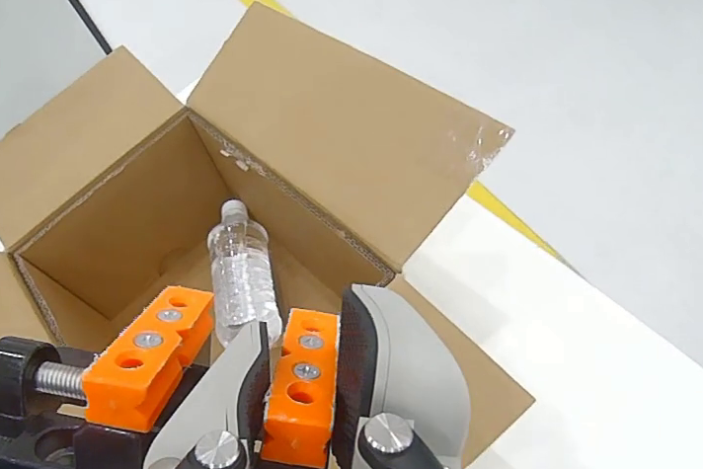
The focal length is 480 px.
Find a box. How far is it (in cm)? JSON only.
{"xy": [102, 196], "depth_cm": 48.3}
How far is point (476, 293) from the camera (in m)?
0.472
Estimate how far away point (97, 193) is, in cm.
47.6
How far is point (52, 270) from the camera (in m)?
0.495
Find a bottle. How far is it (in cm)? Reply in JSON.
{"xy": [238, 240], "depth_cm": 51.5}
